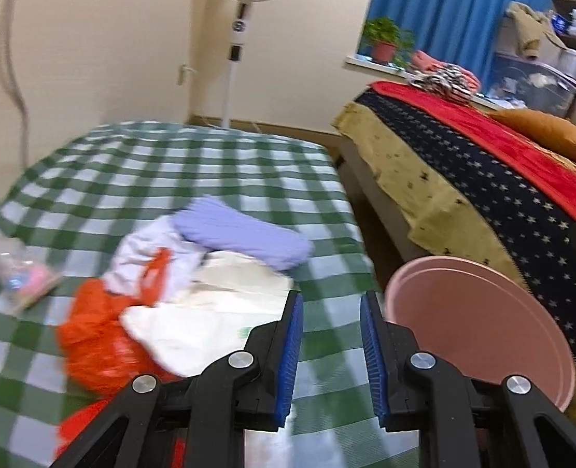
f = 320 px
(1) The green-checked tablecloth near 239,171 is less than 30 in from camera, true?
A) No B) Yes
Solution: B)
(2) Looking at this photo, is point 86,207 or point 558,145 farther from where the picture was taken?
A) point 558,145 B) point 86,207
Solution: A)
(3) how far apart the green-checked tablecloth near 239,171 and point 323,12
A) 50.2 in B) 97.1 in
Solution: A)
(4) Give the 3D distance separating point 469,39 and point 519,157.
A) 86.5 in B) 155.9 in
Solution: A)
(5) What margin of depth does point 446,41 have over point 519,157?
A) 79.0 in B) 28.8 in C) 56.4 in D) 40.3 in
Solution: C)
(6) Work out how far point 469,39 is from the camera's viewpoint.
A) 157.2 in B) 71.8 in
Solution: B)
(7) Point 460,265 vs point 323,12: is the first one nearer the camera?
A) No B) Yes
Solution: B)
(8) Please compute the straight-line distance between point 460,265 and point 446,41.
A) 42.7 in B) 90.0 in
Solution: B)
